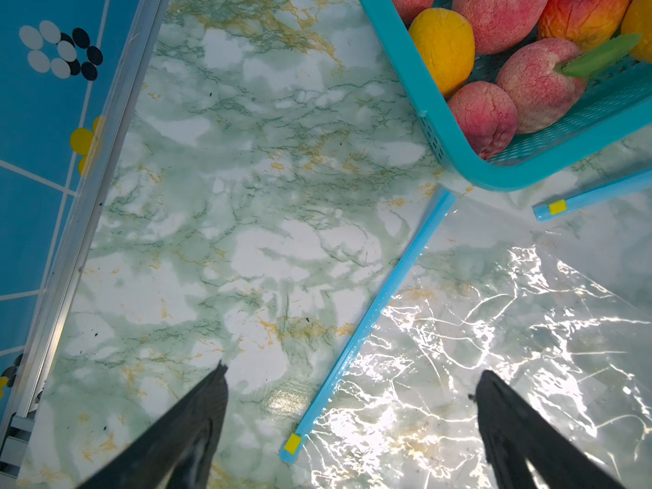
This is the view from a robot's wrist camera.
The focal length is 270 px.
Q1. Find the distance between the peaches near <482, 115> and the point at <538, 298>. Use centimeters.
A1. 16.2

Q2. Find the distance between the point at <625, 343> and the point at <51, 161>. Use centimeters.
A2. 55.7

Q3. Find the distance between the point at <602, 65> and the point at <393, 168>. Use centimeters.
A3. 16.6

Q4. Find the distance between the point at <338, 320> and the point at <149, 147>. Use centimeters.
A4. 24.9

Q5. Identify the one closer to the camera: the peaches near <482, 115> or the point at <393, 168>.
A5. peaches near <482, 115>

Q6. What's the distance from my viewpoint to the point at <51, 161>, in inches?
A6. 11.1

